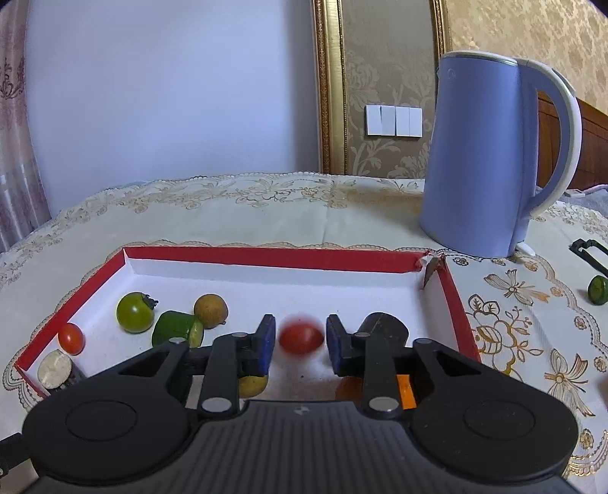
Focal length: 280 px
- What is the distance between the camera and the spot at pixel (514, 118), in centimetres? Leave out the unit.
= 20.4
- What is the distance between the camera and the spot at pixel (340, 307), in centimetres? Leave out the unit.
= 22.5
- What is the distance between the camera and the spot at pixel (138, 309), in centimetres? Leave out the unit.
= 19.6
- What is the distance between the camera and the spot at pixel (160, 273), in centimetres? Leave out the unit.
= 27.5
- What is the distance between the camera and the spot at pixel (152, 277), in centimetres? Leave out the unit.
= 27.7
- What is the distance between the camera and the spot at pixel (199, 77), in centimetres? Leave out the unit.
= 73.1
